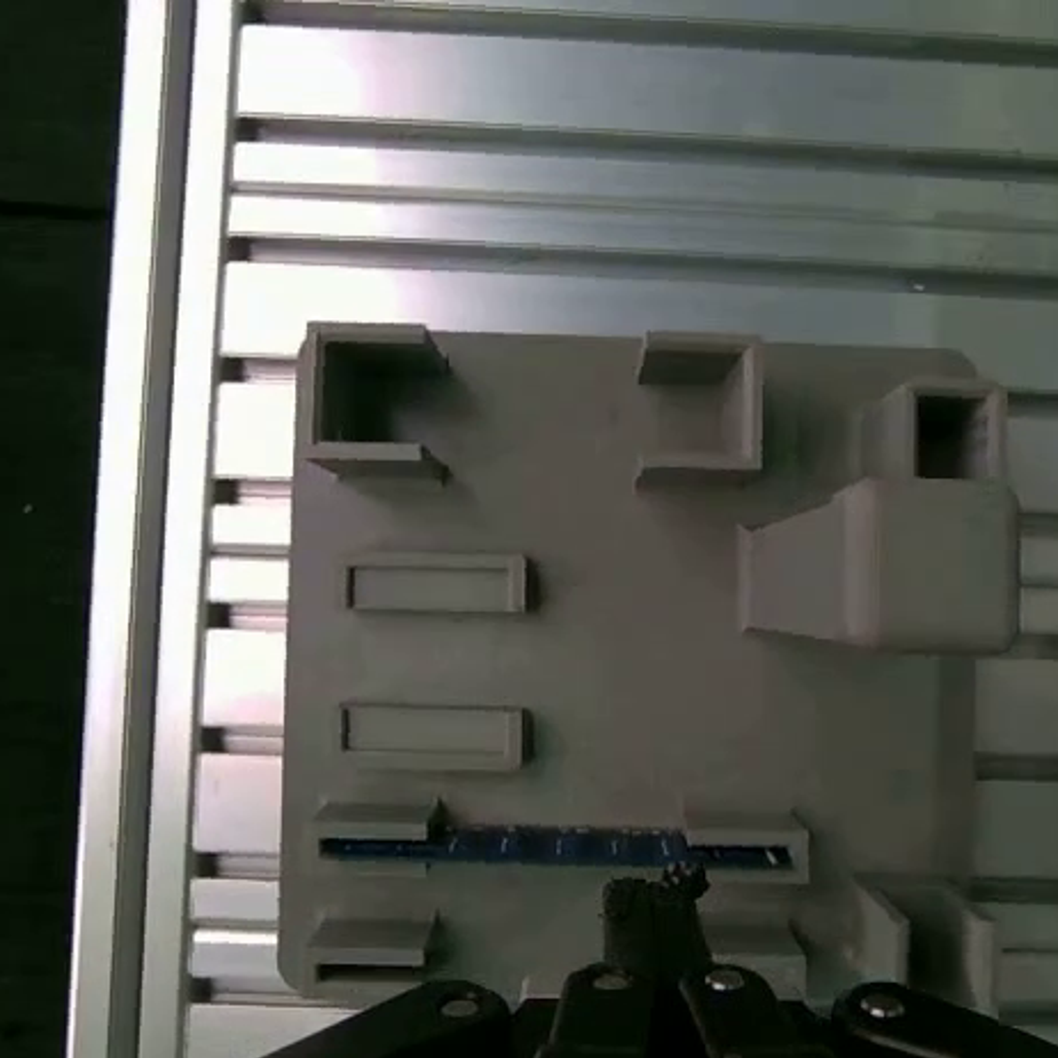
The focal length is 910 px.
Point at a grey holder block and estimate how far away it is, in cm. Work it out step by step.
Location: (903, 566)
Edge pixels: (879, 482), (879, 649)
Span in the image = 649 - 482 = 167 px
True span ≈ 2.8 cm
Depth = focal length * true span / span in the image = 910 * 2.8 / 167 = 15.3 cm
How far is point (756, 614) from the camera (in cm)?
27.0
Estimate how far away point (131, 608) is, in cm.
28.8
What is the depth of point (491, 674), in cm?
28.3
